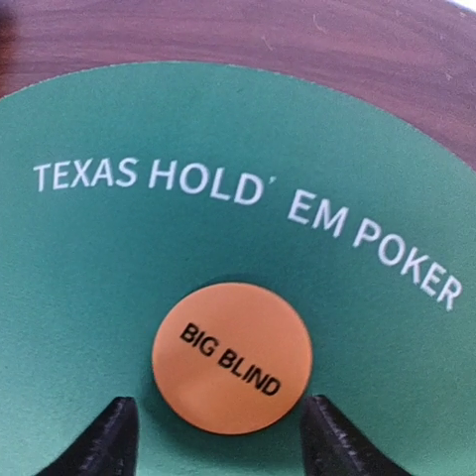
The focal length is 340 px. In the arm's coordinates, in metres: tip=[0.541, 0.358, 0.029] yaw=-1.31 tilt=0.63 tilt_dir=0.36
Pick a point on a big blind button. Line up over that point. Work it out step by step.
Big blind button: at (232, 357)
Going straight down, the gripper lands at: (220, 413)
Gap right in the picture ≈ 0.004 m
Gap up in the picture ≈ 0.019 m
Picture right, in the arm's axes = (cos(yaw), sin(yaw)) = (cos(-1.31), sin(-1.31)) = (0.258, -0.966)
Picture up, in the arm's axes = (-sin(yaw), cos(yaw)) = (0.966, 0.258)
Move = gap right · picture right + gap up · picture up = 0.004 · (0.258, -0.966) + 0.019 · (0.966, 0.258) = (0.019, 0.001) m
Target = tip + move = (0.541, 0.358) + (0.019, 0.001) = (0.560, 0.359) m
Distance to move = √(0.019² + 0.001²) = 0.019 m
Lined up already (within 0.02 m)? 0.019 < 0.02, so yes
